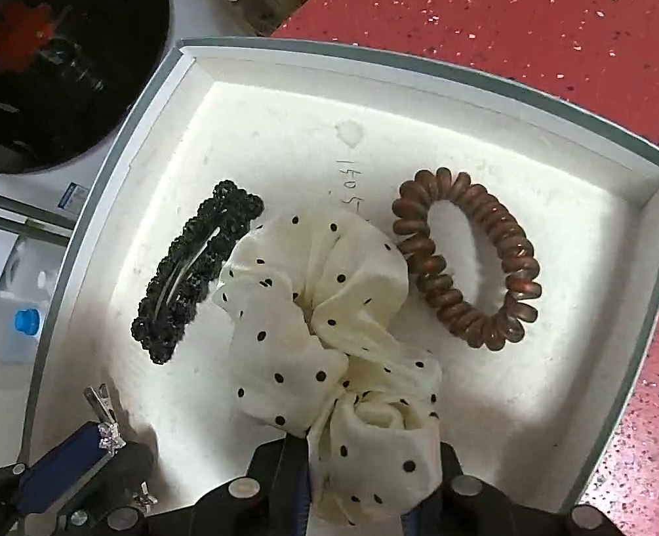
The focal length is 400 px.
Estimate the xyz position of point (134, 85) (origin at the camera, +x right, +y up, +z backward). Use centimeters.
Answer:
(-40.0, 38.3, -70.5)

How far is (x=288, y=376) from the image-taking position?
97 millimetres

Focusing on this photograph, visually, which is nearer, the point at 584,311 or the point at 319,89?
the point at 584,311

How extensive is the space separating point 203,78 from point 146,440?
177mm

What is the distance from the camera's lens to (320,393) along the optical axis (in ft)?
0.308

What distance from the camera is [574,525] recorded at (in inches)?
2.17

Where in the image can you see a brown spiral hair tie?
(465, 256)

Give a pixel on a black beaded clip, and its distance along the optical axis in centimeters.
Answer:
[196, 269], 16.0 centimeters

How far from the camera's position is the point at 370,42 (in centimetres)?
17.0

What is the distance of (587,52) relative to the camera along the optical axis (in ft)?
0.445

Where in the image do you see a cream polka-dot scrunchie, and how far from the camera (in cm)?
(334, 335), 10.5 cm

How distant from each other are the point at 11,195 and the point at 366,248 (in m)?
0.849

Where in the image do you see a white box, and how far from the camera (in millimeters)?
[655, 283], 86 millimeters

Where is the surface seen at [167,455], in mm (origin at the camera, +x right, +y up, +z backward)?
(-72, -80, -154)

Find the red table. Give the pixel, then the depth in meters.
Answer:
(622, 27), 0.132 meters

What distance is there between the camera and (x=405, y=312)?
0.134m

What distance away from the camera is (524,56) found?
5.70 inches

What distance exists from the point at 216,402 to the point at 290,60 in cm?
14.0

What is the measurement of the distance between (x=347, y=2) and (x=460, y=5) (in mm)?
58

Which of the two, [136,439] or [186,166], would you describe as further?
[186,166]

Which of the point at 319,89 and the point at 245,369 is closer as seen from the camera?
the point at 245,369

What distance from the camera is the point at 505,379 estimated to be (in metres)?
0.119
